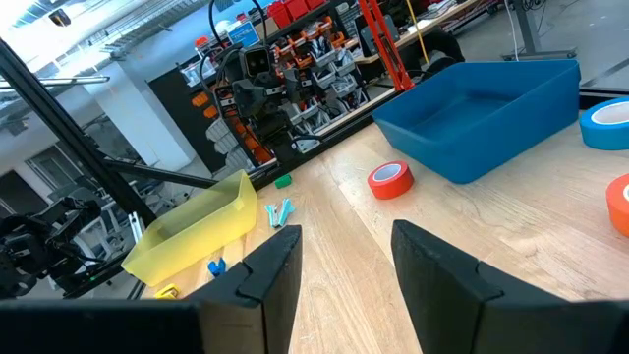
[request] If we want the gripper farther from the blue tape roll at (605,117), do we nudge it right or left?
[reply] left
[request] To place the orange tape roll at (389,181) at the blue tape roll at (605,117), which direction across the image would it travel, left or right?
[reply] right
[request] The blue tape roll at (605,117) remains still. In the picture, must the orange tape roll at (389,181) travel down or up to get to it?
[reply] up
